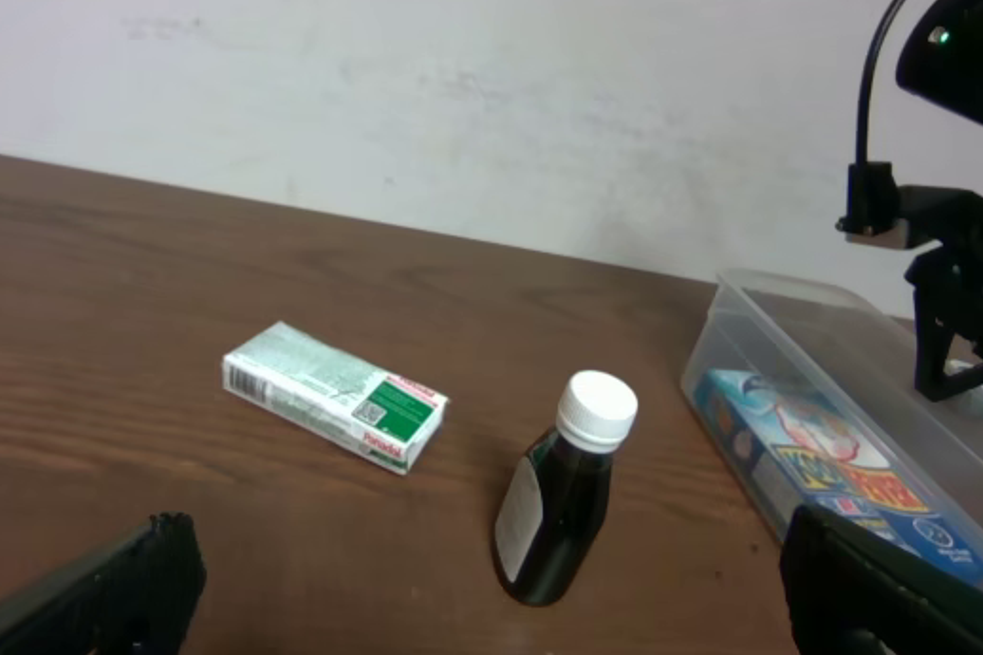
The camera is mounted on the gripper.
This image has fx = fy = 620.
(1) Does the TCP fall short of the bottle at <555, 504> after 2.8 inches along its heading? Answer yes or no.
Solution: Yes
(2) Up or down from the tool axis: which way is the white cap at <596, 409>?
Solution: Down
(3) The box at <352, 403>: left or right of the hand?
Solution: Left
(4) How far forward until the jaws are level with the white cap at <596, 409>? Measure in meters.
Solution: 0.133 meters
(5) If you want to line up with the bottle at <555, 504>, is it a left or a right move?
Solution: Right
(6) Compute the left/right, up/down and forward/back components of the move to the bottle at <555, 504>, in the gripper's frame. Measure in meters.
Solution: 0.034 meters right, 0.112 meters down, 0.130 meters forward
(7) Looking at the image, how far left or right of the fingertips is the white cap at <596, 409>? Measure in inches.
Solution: 1.9 inches right
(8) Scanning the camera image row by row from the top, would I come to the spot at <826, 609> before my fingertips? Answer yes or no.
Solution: No
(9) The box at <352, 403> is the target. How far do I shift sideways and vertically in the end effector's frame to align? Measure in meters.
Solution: 0.067 meters left, 0.115 meters down
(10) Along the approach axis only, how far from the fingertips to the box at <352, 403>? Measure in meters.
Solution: 0.210 meters
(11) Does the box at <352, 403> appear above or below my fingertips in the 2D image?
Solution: Above
